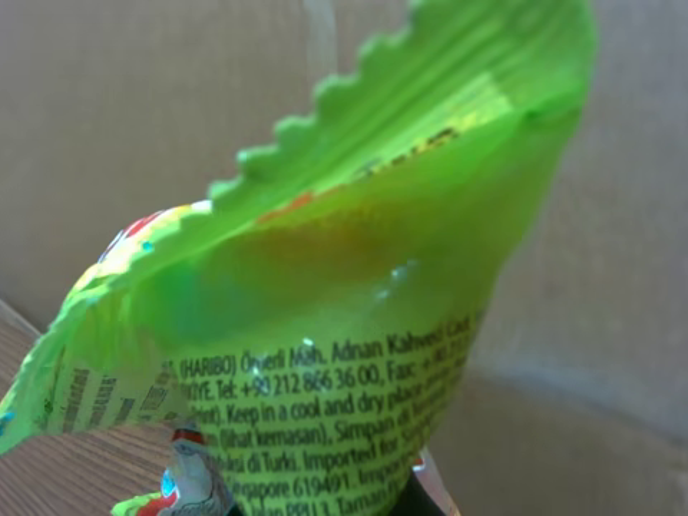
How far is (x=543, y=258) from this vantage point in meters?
0.150

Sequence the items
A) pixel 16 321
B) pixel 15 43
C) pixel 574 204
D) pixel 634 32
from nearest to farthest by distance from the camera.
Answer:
pixel 634 32 → pixel 574 204 → pixel 15 43 → pixel 16 321

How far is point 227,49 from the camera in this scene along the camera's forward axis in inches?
7.84

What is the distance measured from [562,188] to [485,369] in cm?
7.3

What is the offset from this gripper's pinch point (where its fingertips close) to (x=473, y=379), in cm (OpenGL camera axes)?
(5.2, -1.2, -8.5)

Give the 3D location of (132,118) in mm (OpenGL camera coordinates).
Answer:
(-119, 79, -257)

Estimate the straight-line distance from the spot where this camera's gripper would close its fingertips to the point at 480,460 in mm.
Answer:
123

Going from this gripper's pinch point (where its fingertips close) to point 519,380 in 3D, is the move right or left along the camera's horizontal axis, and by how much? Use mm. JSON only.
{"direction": "right", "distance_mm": 66}

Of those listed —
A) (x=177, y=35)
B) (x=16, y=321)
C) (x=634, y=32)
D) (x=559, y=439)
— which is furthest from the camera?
(x=16, y=321)

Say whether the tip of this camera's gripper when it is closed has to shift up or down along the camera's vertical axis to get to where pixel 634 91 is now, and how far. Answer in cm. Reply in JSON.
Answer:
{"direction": "up", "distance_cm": 7.8}

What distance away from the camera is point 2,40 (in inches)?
12.69

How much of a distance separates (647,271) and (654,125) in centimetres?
4.1

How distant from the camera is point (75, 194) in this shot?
0.329 metres

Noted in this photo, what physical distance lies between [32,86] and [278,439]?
14.20 inches

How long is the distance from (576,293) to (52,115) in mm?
338

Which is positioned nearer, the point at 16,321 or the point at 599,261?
the point at 599,261

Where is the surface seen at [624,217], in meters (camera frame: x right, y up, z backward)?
(0.079, 0.012, -0.133)

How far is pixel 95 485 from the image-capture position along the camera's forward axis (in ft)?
0.968

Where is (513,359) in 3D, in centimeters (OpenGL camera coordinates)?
(6.1, -3.6, -16.8)

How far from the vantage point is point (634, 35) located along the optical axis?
118 millimetres

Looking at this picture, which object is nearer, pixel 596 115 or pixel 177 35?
pixel 596 115

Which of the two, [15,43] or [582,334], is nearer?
[582,334]

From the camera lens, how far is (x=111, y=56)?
25.1 centimetres

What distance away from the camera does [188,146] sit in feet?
0.774

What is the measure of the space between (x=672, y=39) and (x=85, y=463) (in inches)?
14.91

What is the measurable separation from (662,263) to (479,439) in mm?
98

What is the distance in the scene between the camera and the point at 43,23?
28.1cm
